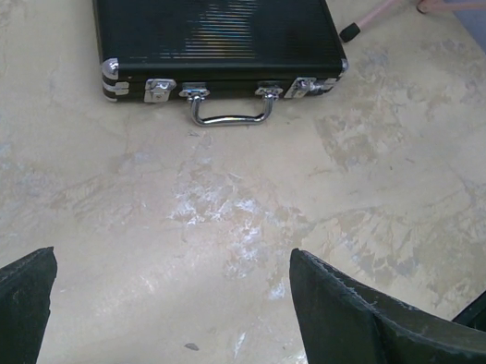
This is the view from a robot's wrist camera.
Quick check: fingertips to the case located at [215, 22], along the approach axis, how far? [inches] 14.6 in
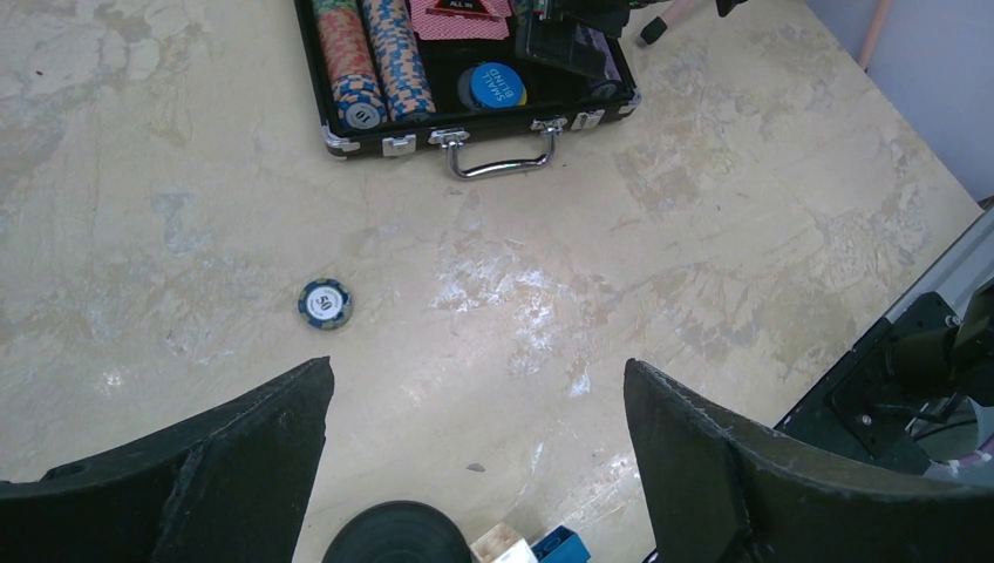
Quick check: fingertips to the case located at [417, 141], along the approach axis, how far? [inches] 11.9 in
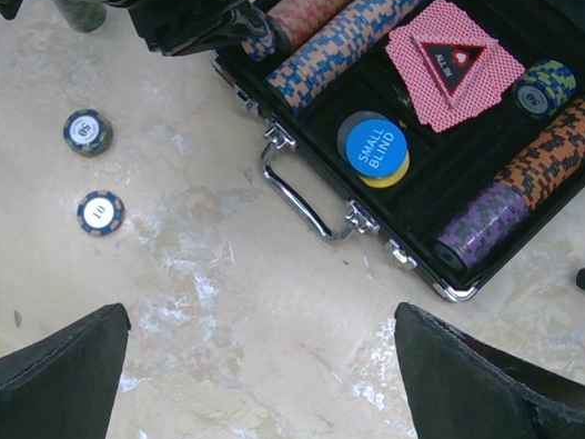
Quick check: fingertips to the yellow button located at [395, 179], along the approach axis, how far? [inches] 9.5 in
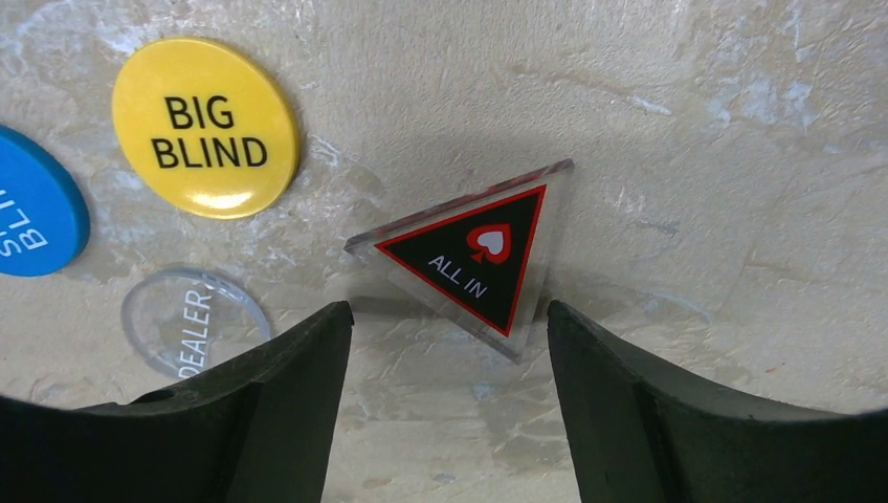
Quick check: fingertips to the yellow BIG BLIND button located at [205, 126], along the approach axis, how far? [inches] 1.1 in
